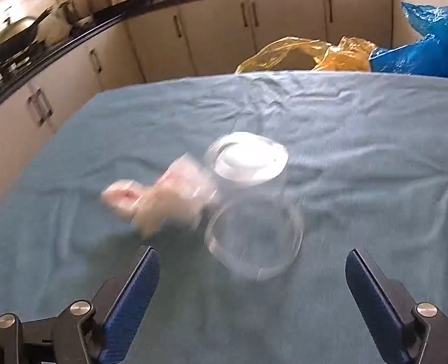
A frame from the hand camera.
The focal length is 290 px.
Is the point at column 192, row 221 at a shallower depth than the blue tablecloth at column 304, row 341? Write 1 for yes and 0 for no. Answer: 0
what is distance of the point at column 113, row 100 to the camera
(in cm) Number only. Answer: 48.9
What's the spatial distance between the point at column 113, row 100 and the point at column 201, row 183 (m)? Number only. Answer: 0.355
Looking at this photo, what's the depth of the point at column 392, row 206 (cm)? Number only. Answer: 20.8
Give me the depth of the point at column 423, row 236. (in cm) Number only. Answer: 18.0
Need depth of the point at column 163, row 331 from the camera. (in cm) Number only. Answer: 17.8
